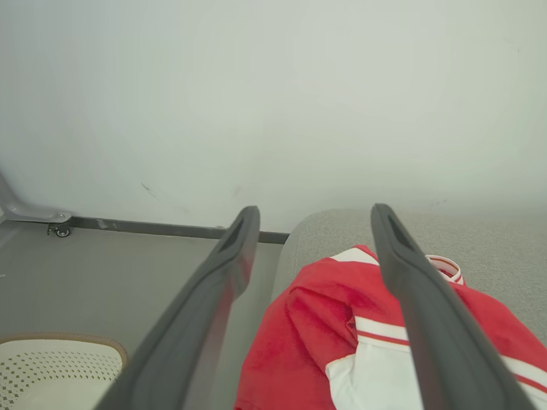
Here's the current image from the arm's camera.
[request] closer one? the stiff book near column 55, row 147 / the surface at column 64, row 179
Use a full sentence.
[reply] I don't see a stiff book.
